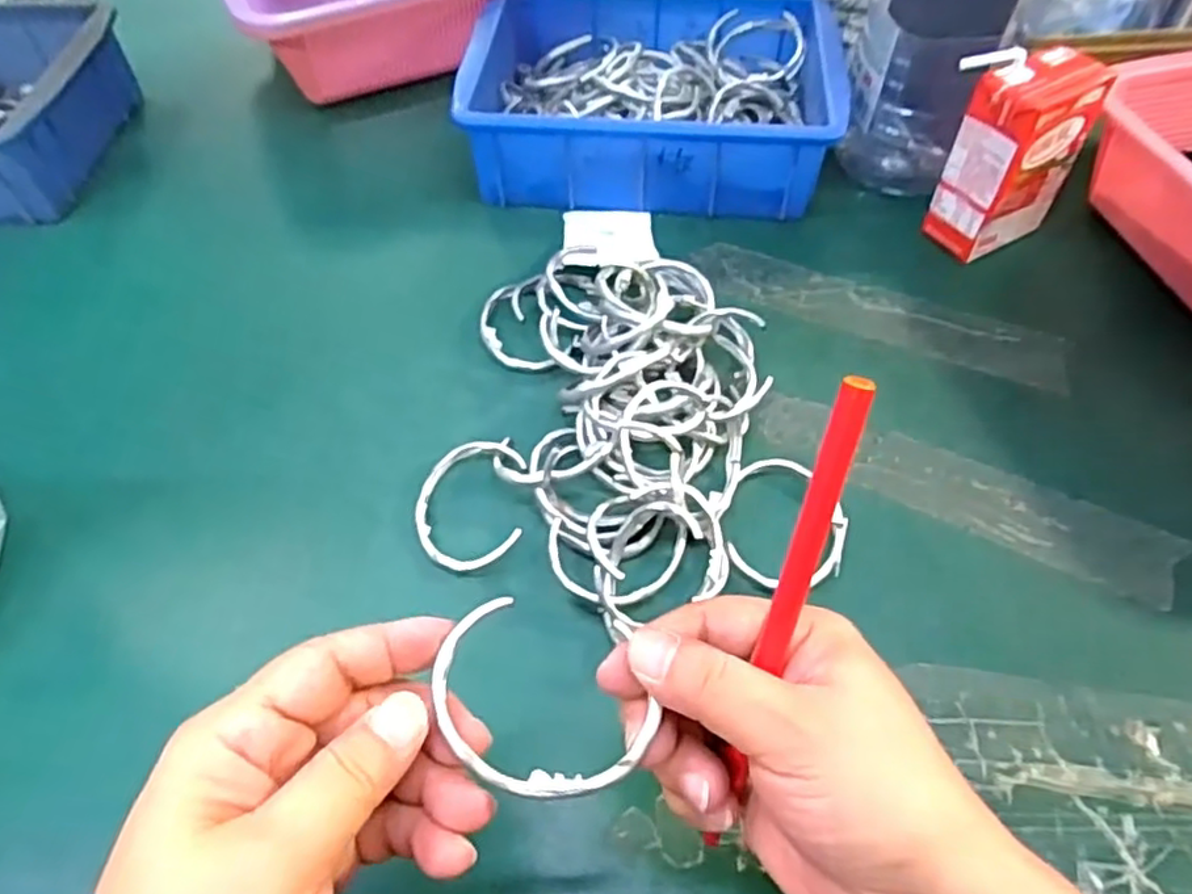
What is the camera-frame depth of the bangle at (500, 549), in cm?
37.7
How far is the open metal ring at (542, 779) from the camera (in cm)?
23.0
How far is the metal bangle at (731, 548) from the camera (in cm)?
37.1
